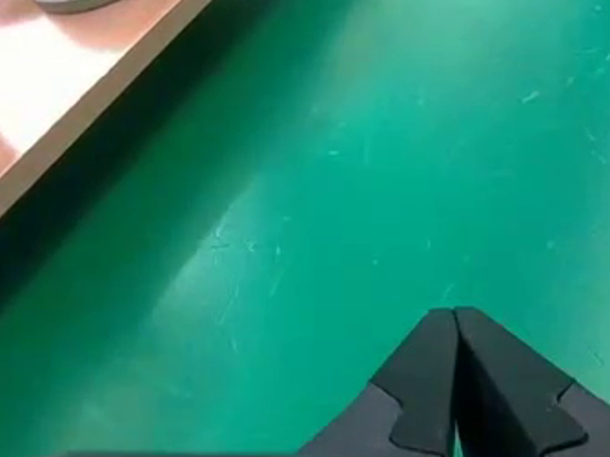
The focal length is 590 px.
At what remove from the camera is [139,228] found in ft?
0.886

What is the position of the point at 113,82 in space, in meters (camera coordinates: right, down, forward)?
(-0.082, -0.063, 0.274)

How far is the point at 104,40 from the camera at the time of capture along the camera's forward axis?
0.286 metres

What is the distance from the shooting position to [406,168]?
239 millimetres

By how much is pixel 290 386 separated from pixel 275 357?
0.042ft

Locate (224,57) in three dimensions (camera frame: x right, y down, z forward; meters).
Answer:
(-0.042, -0.093, 0.332)

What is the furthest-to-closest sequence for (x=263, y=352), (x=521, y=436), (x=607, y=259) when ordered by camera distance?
(x=263, y=352) → (x=607, y=259) → (x=521, y=436)

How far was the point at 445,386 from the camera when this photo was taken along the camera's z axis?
0.232ft

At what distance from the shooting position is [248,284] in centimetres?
23.0

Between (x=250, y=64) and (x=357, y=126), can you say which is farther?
(x=250, y=64)

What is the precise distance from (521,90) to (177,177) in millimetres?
159

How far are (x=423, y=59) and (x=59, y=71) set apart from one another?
0.538ft

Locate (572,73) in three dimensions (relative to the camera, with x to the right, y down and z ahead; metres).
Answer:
(0.115, -0.067, 0.240)

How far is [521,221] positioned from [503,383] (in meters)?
0.147

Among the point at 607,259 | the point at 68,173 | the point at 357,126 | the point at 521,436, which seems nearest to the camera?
the point at 521,436

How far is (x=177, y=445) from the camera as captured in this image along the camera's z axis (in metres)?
0.200

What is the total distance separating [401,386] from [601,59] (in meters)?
0.225

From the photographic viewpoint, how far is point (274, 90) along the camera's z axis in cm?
30.1

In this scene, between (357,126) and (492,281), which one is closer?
(492,281)

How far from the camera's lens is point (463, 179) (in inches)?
8.90

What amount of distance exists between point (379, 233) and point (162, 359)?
0.298 feet

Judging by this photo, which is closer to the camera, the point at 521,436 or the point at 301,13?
the point at 521,436

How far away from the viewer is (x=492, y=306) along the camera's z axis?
189mm
